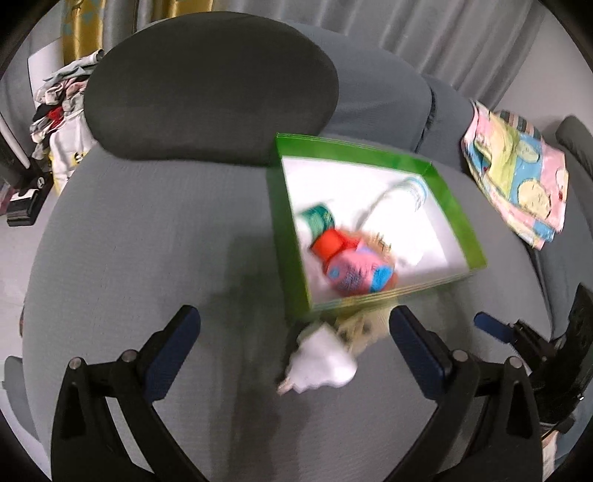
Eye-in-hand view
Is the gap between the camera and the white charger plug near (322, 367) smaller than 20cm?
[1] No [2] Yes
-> 2
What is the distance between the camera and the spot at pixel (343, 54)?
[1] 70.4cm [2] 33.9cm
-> 2
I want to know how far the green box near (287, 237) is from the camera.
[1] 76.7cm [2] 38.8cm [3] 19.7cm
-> 3
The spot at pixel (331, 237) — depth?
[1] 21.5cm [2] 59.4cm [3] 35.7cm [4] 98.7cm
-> 1
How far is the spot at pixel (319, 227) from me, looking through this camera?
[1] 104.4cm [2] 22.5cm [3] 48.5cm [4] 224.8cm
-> 2
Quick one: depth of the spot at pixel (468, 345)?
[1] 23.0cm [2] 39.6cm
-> 1
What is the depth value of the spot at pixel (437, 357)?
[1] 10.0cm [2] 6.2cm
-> 2
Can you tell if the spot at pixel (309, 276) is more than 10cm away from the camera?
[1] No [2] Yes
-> 2
